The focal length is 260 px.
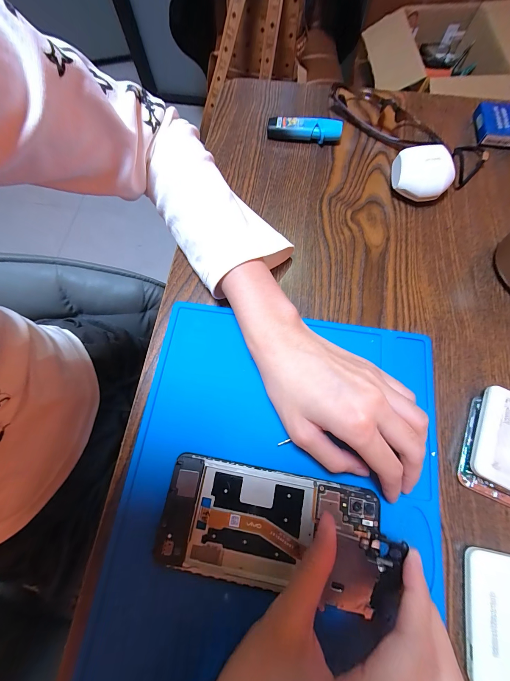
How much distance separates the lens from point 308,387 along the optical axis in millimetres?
171

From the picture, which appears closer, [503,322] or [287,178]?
[503,322]

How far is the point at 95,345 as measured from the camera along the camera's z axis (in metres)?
0.398

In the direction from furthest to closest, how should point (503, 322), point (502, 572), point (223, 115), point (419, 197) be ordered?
point (223, 115) > point (419, 197) > point (503, 322) > point (502, 572)

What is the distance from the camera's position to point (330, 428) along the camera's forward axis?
0.159 metres

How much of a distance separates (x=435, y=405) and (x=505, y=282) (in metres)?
0.143

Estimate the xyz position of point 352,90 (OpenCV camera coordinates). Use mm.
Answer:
(118, -302, 315)

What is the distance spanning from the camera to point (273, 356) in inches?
7.33

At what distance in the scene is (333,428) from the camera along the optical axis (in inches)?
6.20

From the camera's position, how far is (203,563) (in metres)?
0.179

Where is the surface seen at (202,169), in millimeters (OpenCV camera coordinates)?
(-46, -149, 227)

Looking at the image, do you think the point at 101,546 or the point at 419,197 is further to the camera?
the point at 419,197

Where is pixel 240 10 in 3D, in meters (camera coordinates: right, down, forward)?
(-0.035, -0.787, 0.623)

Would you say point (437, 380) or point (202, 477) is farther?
point (437, 380)

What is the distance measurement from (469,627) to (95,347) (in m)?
0.477

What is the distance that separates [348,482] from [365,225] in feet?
0.781

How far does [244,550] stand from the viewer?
0.180 meters

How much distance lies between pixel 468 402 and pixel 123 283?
0.506 m

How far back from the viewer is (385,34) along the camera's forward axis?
73.4 centimetres

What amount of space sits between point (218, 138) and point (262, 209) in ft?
0.392

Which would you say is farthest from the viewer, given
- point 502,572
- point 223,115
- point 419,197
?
point 223,115

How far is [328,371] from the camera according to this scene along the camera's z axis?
0.563 feet

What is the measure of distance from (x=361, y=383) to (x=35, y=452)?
34.5cm
